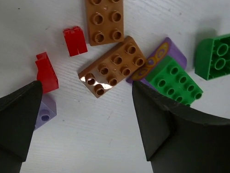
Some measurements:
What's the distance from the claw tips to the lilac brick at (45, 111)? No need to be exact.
2 in

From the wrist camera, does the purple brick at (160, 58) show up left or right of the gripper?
right

